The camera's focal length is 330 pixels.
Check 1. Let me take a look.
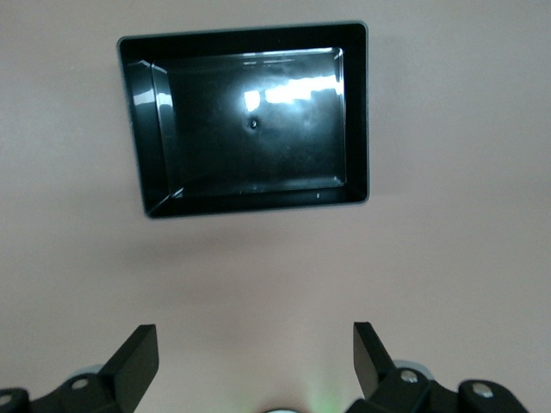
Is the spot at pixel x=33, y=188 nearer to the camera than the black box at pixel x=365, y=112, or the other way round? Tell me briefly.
The black box at pixel x=365, y=112 is closer.
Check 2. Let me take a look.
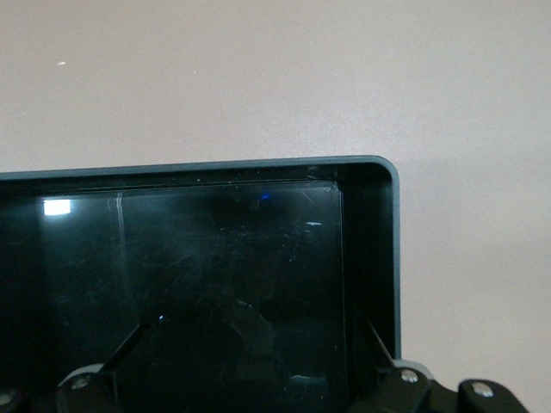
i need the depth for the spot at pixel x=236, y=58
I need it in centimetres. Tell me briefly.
That's 26.2 centimetres.
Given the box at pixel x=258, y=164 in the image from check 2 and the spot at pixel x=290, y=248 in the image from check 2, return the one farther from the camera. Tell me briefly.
The spot at pixel x=290, y=248 in the image from check 2 is farther.
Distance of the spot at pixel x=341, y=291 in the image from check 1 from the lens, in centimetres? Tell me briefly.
61.6 centimetres or so.
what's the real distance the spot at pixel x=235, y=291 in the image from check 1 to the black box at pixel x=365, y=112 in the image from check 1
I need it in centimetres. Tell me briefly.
It's about 38.1 centimetres.
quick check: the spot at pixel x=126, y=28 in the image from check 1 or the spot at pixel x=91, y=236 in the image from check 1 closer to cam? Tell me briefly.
Going with the spot at pixel x=126, y=28 in the image from check 1.
